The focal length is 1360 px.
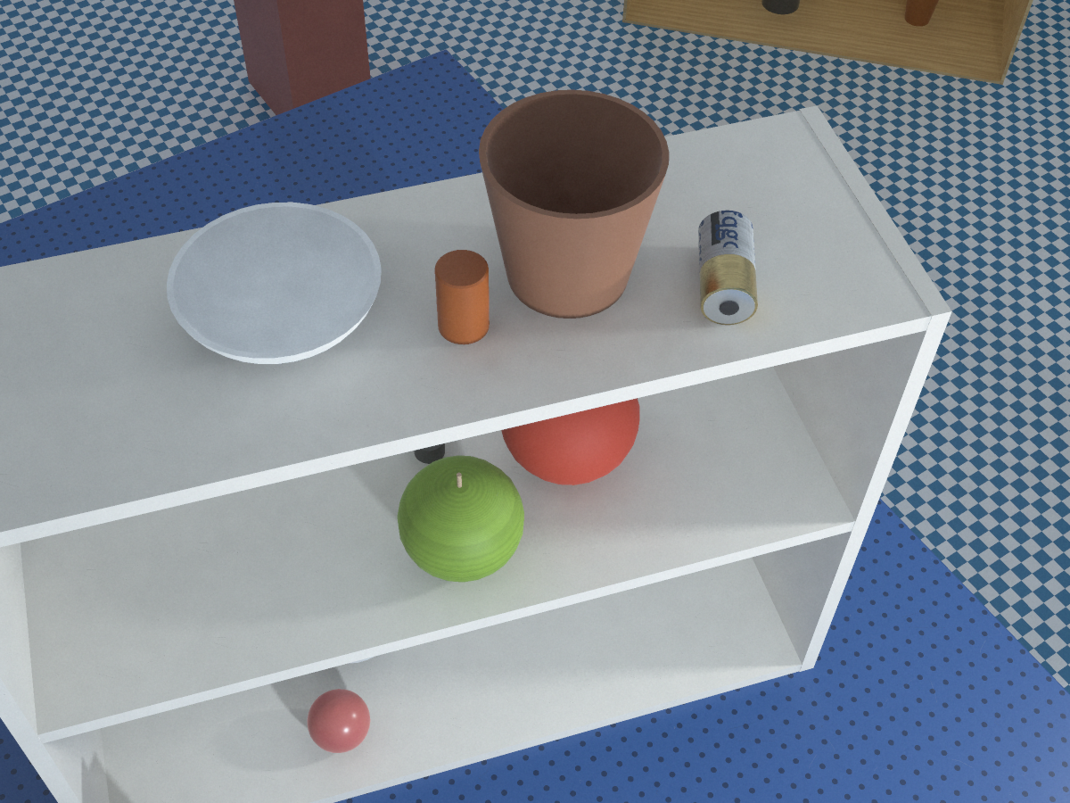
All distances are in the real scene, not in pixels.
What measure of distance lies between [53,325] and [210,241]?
8.1 centimetres

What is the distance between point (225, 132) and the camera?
7.512 feet

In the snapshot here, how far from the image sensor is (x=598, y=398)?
611 millimetres

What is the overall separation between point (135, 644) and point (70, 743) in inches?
3.78

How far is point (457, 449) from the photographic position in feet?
2.645

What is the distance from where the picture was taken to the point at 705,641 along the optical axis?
929mm

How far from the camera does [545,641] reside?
926mm

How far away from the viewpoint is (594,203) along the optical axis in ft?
2.141

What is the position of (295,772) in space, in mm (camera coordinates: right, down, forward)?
(-152, 236, 867)

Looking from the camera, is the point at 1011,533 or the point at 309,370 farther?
the point at 1011,533

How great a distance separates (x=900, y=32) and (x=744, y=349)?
6.705ft

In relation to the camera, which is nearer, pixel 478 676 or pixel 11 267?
pixel 11 267

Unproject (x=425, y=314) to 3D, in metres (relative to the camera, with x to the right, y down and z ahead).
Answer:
(-0.051, -0.041, 0.635)

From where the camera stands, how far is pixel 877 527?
1.000 m

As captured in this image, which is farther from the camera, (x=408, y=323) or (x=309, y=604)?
(x=309, y=604)

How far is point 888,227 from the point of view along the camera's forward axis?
675mm

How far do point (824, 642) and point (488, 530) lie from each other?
0.338 meters
